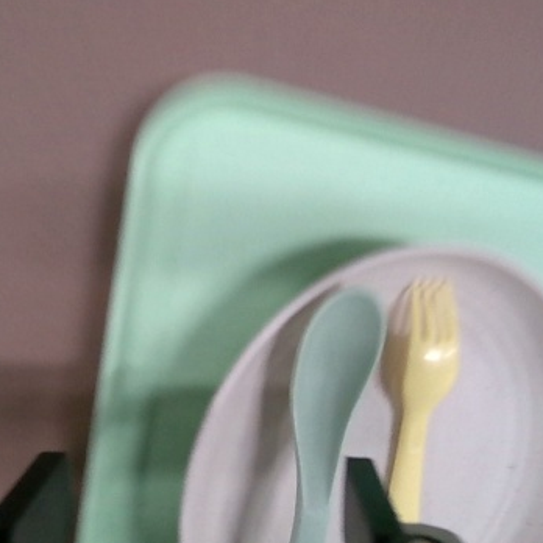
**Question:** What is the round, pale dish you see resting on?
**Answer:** Tray

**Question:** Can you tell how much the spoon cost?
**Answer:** No, can't tell its price

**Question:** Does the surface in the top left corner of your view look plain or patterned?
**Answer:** Plain, no pattern

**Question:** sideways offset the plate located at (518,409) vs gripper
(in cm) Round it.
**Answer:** It's 14 centimeters to the right.

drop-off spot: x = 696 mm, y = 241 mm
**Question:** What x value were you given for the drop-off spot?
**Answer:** 696 mm

